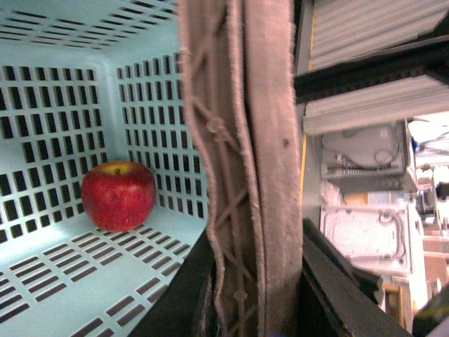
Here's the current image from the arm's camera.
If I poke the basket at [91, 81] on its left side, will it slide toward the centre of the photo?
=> Yes
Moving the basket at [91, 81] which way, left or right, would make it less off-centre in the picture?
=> Right
